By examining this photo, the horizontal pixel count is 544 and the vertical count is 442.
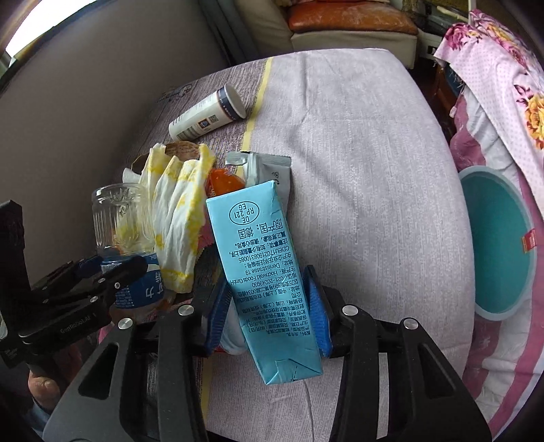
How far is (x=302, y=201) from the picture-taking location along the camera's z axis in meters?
0.202

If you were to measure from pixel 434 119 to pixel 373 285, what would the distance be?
0.229 metres

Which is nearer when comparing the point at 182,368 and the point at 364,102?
the point at 182,368

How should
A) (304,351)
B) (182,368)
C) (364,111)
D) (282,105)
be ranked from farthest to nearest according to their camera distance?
(282,105), (364,111), (304,351), (182,368)

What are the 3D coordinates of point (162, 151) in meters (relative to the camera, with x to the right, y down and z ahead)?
(-0.109, -0.070, 0.188)

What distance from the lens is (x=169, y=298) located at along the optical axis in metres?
0.175

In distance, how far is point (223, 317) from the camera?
0.088 metres

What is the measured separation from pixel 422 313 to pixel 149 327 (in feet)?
0.634

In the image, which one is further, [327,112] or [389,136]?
[327,112]

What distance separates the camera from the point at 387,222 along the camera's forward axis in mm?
168

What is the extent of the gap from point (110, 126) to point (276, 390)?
0.635m

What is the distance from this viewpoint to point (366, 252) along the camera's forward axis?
16.5 cm

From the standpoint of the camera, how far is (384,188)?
0.180m

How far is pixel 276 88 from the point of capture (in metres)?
0.284

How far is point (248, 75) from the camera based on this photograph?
0.328 metres

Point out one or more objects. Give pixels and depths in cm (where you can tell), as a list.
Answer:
- blue milk carton (262, 272): 10.1 cm
- teal bin (500, 244)

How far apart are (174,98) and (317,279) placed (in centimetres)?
49.0

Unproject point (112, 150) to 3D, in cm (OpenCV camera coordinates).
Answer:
(-40.7, -17.9, 41.2)
